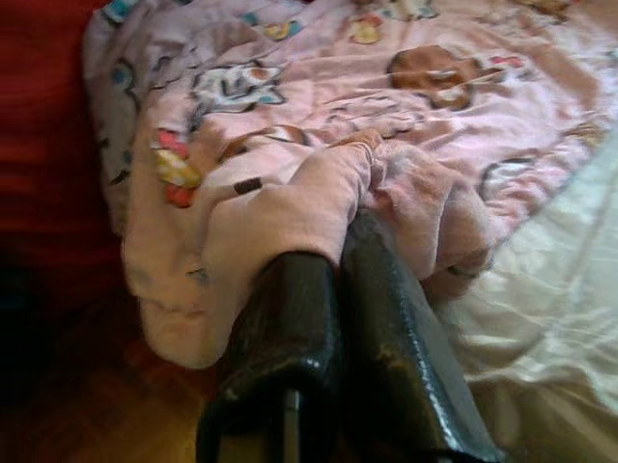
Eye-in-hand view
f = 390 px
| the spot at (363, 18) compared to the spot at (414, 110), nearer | the spot at (414, 110) |
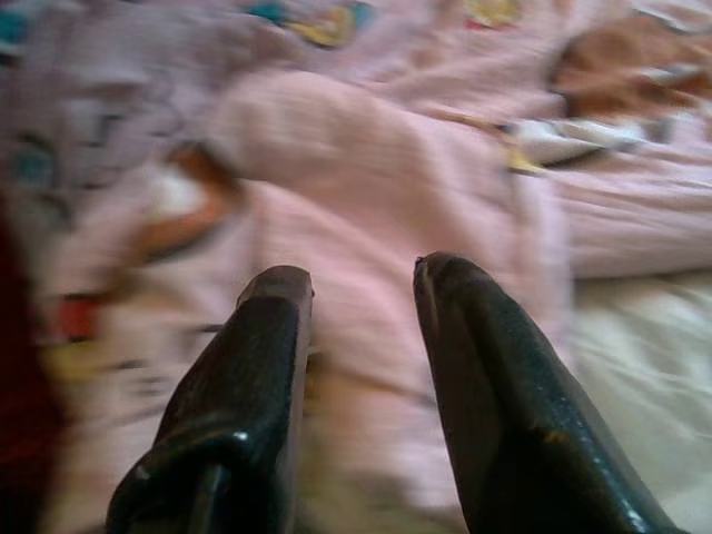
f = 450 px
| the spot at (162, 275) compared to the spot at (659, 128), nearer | the spot at (162, 275) |
